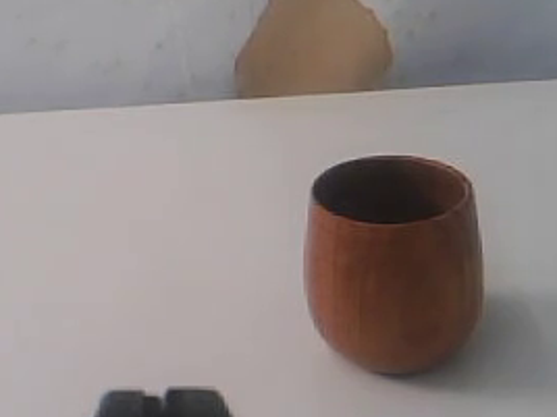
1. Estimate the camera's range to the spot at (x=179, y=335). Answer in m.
The spot at (x=179, y=335) lies at roughly 0.480 metres from the camera.
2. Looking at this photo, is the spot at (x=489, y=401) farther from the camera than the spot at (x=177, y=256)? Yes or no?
no
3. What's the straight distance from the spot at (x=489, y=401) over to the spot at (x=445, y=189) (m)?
Straight-line distance, the spot at (x=489, y=401) to the spot at (x=445, y=189): 0.088 metres.
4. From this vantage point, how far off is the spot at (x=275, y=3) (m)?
Along the camera's viewing axis, the spot at (x=275, y=3) is 0.743 metres out.
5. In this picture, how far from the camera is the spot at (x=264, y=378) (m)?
The spot at (x=264, y=378) sits 0.450 metres from the camera.
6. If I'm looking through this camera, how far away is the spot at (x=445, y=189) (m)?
The picture puts the spot at (x=445, y=189) at a depth of 0.447 metres.
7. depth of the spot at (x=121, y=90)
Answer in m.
The spot at (x=121, y=90) lies at roughly 0.768 metres from the camera.
